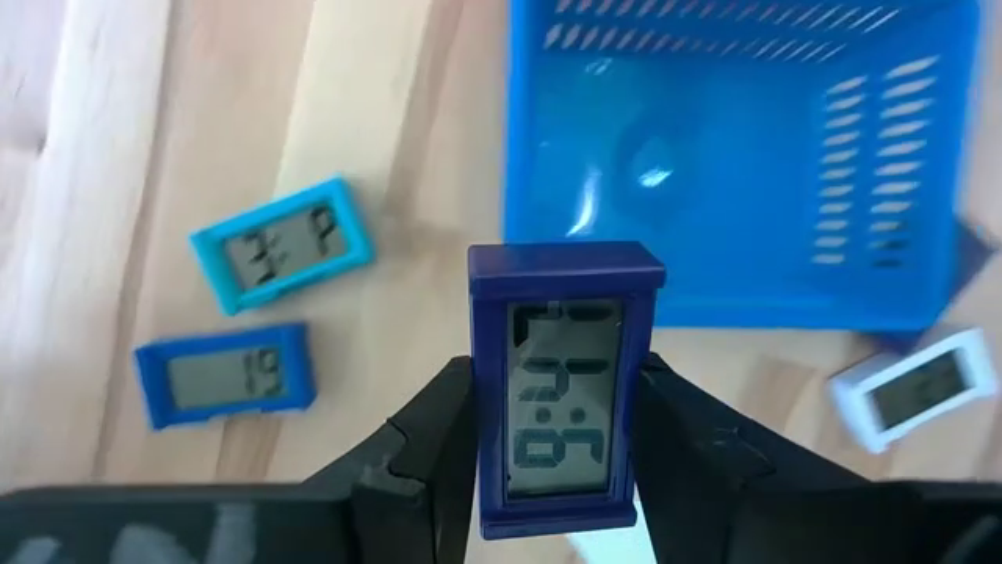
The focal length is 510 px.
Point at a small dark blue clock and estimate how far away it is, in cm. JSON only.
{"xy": [561, 296], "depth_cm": 8.6}
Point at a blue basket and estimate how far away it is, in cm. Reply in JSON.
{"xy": [736, 130], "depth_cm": 21.4}
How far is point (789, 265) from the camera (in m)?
0.220
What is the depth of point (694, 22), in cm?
18.3
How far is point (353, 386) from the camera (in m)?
0.218
